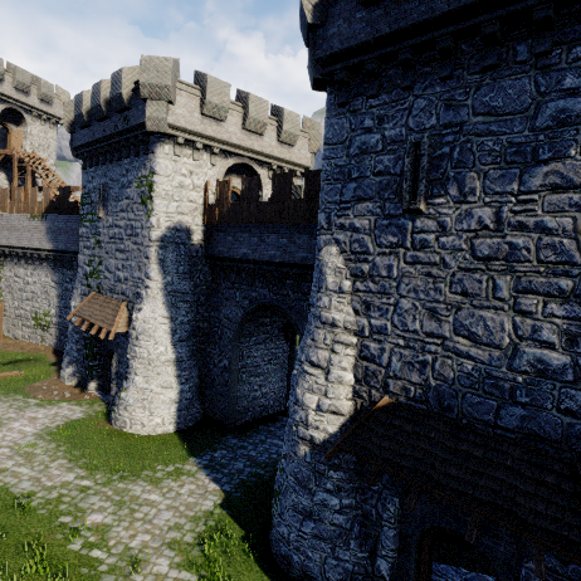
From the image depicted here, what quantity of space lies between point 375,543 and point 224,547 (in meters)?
4.59

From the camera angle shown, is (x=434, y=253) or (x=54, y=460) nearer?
(x=434, y=253)

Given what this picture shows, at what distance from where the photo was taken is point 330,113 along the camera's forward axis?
11481 mm

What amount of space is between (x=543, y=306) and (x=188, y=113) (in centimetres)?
1729

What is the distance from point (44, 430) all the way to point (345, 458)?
15231 millimetres

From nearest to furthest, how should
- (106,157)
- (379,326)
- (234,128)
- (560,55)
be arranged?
1. (560,55)
2. (379,326)
3. (234,128)
4. (106,157)

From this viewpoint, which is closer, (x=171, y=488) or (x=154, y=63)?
(x=171, y=488)

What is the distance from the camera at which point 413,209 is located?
9.61 m

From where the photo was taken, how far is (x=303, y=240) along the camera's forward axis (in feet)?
52.9

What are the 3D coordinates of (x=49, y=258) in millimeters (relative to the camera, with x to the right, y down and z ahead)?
(-17836, -2485, 31026)

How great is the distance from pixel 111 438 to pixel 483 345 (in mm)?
16871

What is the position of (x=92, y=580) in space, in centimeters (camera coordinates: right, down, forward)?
(-511, 751, 1116)

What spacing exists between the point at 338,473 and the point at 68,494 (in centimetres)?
988

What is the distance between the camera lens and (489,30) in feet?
26.1

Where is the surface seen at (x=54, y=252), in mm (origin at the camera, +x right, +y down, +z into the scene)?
(-17226, -2913, 30563)

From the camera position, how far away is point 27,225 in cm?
3203

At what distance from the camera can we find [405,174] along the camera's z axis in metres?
9.70

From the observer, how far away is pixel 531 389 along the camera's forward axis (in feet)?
26.2

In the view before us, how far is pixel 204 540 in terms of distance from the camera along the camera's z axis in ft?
41.7

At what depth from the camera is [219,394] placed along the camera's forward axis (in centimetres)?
2120

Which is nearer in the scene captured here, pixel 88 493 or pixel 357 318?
pixel 357 318

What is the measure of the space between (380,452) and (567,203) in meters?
6.77

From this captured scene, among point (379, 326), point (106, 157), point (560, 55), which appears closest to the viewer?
point (560, 55)
